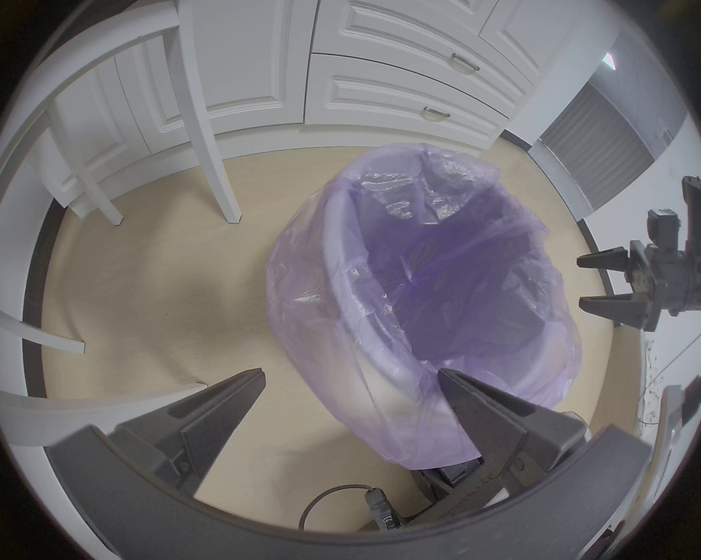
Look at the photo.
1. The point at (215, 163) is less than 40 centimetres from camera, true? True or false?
true
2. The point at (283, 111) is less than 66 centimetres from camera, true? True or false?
true
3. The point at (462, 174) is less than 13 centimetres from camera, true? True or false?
false
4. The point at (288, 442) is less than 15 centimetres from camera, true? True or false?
false
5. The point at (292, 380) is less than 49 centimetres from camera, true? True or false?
true
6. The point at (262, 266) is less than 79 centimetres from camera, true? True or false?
true
